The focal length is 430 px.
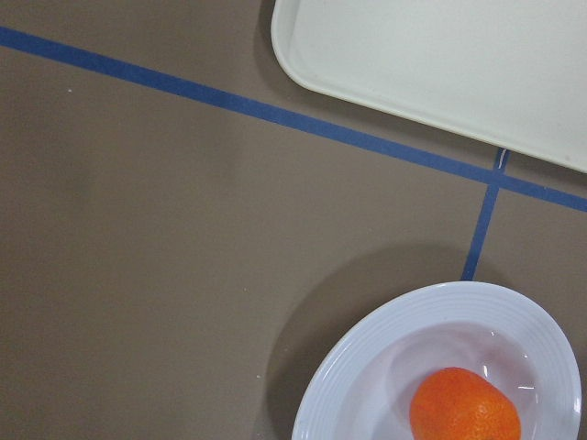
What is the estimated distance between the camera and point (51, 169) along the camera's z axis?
0.248 metres

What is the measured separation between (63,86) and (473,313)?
293 millimetres

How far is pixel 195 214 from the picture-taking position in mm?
269

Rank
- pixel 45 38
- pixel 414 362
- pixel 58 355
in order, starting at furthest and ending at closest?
pixel 414 362
pixel 58 355
pixel 45 38

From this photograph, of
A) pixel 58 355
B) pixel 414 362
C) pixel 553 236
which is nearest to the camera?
pixel 58 355

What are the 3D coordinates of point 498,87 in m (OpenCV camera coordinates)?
(0.144, -0.095, 0.300)

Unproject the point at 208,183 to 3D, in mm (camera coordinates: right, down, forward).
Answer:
(-54, -24, 269)

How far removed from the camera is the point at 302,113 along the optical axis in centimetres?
27.5

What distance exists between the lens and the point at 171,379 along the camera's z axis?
280 millimetres

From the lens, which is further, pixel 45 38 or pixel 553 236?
pixel 553 236

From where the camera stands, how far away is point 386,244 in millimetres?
301

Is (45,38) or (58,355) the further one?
(58,355)

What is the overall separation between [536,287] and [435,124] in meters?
0.160

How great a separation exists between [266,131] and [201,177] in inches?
1.99

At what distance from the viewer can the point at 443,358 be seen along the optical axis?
30.8 centimetres

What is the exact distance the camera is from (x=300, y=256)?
11.33 inches

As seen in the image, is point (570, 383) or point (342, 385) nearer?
point (342, 385)

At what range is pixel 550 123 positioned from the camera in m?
0.313

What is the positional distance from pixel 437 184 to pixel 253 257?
14.0 cm

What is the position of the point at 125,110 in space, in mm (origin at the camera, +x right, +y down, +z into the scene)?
(-100, -66, 252)

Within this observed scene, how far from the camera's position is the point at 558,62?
1.012 feet

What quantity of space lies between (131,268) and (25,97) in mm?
114

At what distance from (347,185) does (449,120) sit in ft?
0.276
